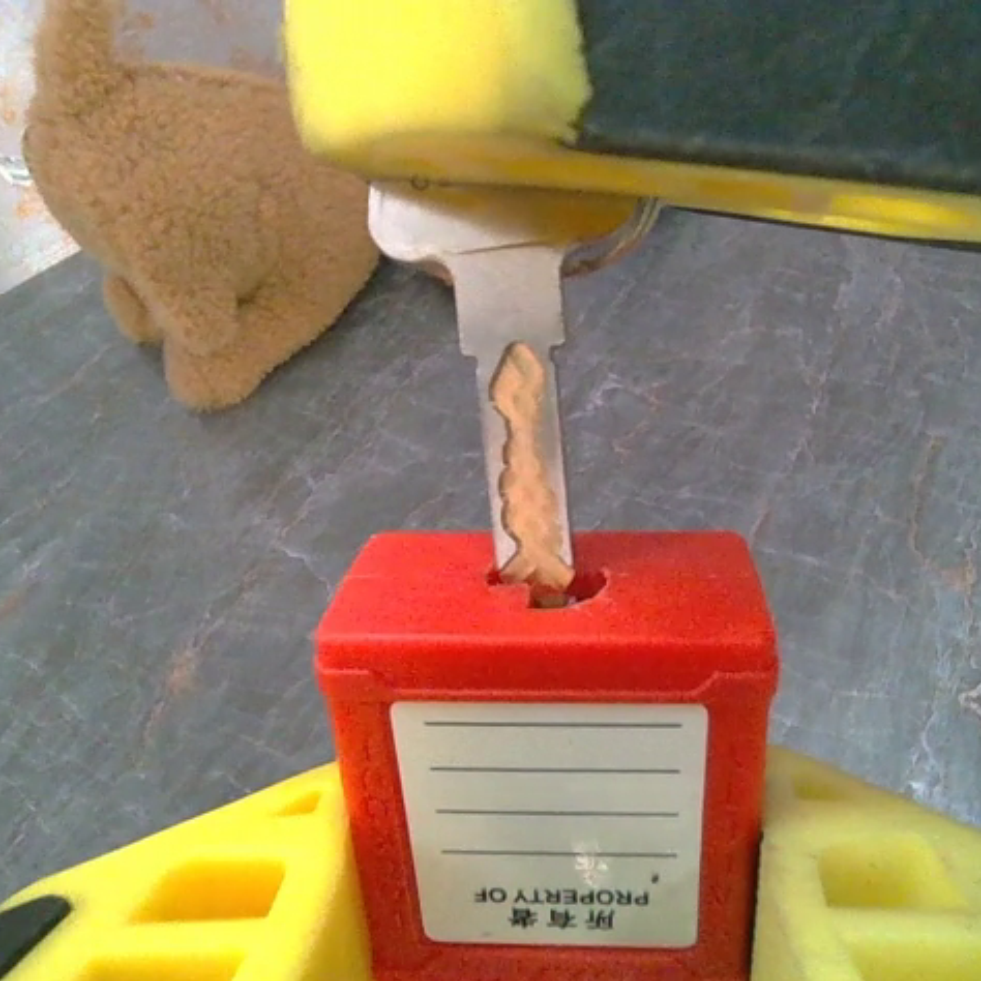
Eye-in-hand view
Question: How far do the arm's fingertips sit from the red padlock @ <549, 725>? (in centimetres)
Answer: Around 2.8 centimetres.

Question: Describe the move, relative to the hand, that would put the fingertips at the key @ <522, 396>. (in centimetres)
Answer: Left by 0.4 centimetres, up by 4.8 centimetres and forward by 0.2 centimetres.

